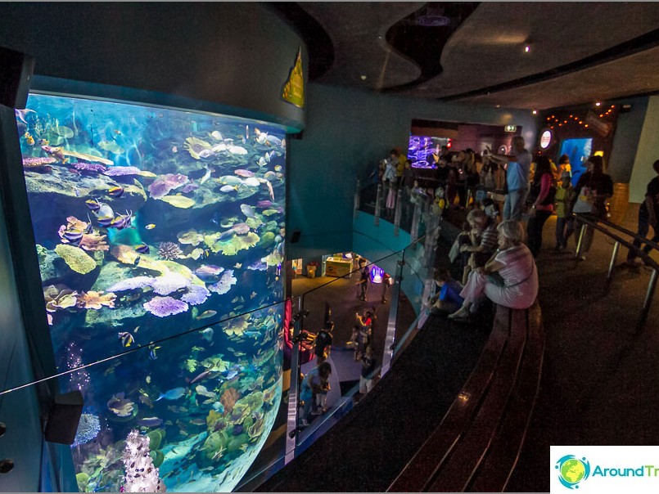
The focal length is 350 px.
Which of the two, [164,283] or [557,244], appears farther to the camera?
[164,283]

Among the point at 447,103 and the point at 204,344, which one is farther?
the point at 447,103

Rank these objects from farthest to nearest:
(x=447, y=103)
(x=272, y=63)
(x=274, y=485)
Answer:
(x=447, y=103) > (x=272, y=63) > (x=274, y=485)

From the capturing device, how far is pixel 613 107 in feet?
35.1

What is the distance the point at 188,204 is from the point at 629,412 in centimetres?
682

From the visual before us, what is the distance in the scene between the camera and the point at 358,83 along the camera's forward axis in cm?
999

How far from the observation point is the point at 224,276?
7804 mm

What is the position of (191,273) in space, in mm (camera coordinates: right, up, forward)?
(-2763, -533, 7054)

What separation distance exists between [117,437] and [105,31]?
3756 millimetres

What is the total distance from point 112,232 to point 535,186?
6794 mm

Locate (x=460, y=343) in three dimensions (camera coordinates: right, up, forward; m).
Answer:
(1.19, -0.88, 3.20)

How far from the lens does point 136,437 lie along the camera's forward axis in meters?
4.09

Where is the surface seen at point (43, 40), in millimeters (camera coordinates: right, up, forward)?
(-2365, 1712, 2907)

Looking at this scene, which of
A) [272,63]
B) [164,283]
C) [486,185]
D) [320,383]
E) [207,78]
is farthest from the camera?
[486,185]

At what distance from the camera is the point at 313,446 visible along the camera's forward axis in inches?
95.1

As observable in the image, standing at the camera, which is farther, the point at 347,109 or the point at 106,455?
the point at 347,109

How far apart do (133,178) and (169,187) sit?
0.69 meters

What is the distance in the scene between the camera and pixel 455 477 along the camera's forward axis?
5.80 ft

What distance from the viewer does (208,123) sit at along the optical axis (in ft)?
22.4

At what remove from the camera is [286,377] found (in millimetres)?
2813

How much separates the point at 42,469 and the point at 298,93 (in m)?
5.70

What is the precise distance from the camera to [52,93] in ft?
11.5

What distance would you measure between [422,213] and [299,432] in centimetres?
422
